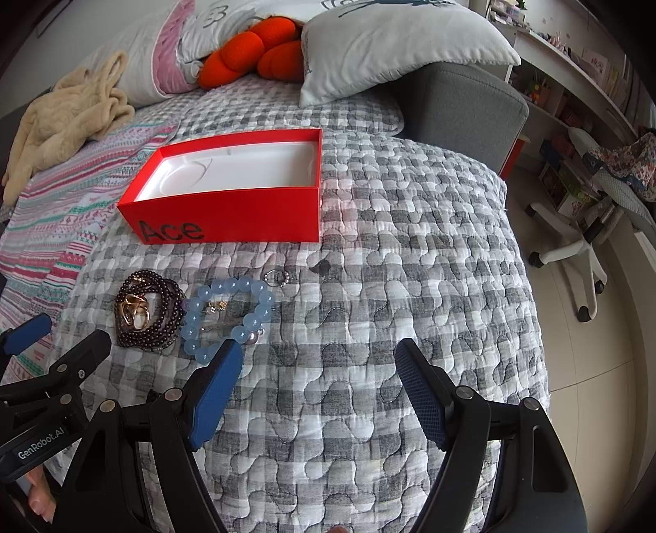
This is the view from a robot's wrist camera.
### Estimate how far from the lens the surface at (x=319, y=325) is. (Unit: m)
0.173 m.

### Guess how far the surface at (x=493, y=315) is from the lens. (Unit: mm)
176 mm.

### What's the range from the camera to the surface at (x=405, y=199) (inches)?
9.5 in.

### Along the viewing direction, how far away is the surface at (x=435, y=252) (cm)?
20.7 cm.

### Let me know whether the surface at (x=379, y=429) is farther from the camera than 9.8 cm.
Yes.

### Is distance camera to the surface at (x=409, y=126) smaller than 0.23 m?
No.

